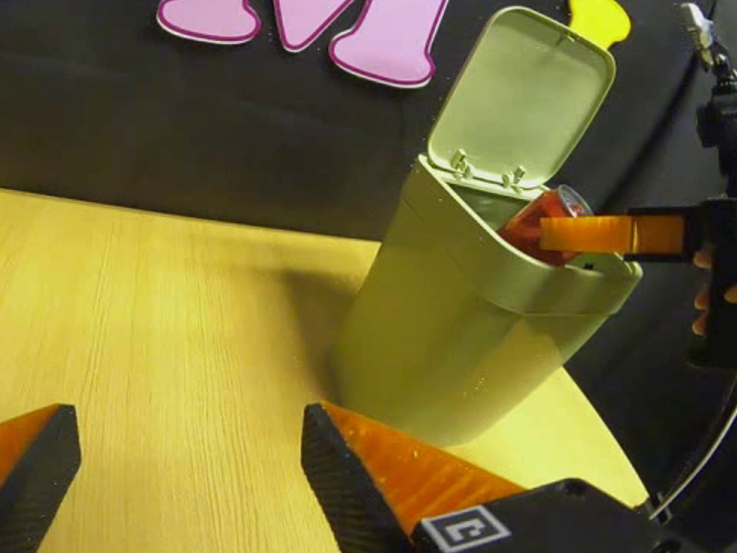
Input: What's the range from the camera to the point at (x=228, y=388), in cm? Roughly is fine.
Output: 48 cm
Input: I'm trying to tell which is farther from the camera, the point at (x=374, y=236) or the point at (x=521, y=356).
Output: The point at (x=374, y=236)
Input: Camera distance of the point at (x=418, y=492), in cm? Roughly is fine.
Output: 11 cm
